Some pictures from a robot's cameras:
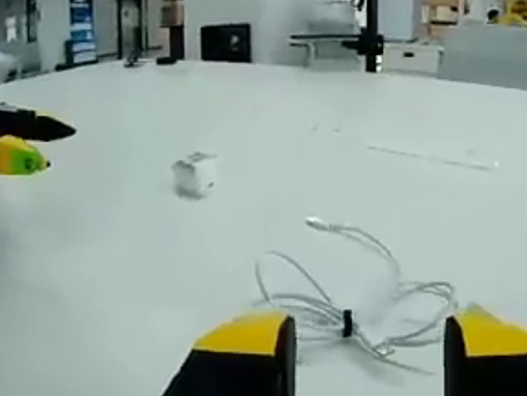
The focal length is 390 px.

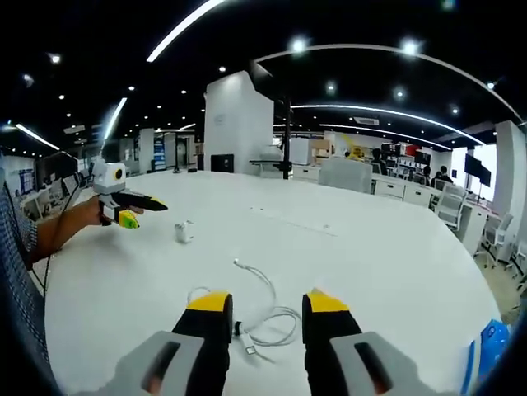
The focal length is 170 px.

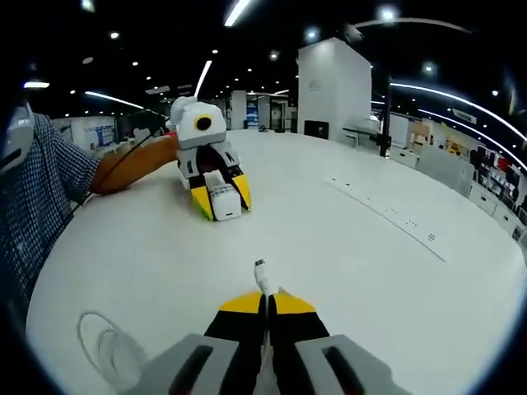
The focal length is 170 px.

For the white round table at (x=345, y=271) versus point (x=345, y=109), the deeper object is point (x=345, y=109).
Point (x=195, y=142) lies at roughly 24 cm from the camera.
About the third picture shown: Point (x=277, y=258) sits 16 cm from the camera.
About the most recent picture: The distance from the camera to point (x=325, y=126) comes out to 241 cm.
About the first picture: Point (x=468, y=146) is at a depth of 48 cm.
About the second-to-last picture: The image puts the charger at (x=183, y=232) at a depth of 32 cm.
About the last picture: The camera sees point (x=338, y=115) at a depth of 223 cm.
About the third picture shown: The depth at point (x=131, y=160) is 29 cm.
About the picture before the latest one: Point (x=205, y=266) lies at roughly 26 cm from the camera.
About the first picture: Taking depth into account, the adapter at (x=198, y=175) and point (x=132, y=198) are 8 cm apart.
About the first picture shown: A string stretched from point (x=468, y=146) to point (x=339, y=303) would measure 35 cm.
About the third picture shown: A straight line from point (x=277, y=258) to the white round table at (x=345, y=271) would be 7 cm long.
